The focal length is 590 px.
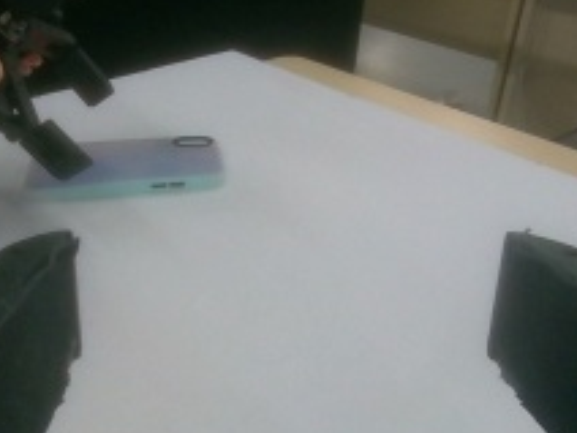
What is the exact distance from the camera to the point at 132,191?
16.61 inches

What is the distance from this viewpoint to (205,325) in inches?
11.99

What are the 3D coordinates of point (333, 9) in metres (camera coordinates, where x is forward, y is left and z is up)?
(1.518, -0.110, 0.522)

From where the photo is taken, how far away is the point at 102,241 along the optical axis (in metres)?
0.368

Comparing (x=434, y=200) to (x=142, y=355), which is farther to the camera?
(x=434, y=200)

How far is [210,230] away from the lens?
384 millimetres

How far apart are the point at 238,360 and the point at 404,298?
0.338 ft

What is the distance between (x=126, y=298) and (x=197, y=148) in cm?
18.5

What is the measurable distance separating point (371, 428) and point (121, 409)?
10.9 centimetres

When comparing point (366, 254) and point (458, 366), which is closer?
point (458, 366)

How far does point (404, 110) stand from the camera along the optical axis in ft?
2.017

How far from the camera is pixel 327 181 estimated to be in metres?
0.447

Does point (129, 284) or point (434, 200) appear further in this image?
point (434, 200)

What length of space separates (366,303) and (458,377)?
0.063m

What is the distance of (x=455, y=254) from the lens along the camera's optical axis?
37.2 centimetres

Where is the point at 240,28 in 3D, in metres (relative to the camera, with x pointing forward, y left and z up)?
(1.514, 0.125, 0.479)

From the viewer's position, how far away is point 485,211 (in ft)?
1.377
